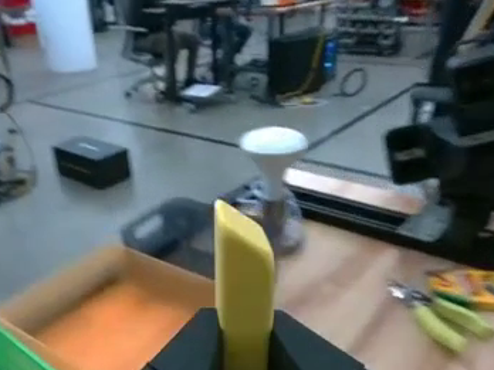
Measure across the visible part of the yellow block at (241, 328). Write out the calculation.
Physical span ≈ 1.0 cm
Opposite edges: (221, 329), (272, 327)
Span in the image = sqrt((272 - 221)^2 + (329 - 327)^2) = 51 px
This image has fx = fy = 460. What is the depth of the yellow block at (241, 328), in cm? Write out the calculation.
Distance = focal length * physical span / span in the image = 460 * 1.0 / 51 = 9.0 cm
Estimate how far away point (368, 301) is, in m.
0.62
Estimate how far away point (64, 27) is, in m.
4.64
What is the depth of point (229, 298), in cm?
9.3
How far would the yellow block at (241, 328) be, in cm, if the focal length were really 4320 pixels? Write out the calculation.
Distance = focal length * physical span / span in the image = 4320 * 1.0 / 51 = 84.7 cm
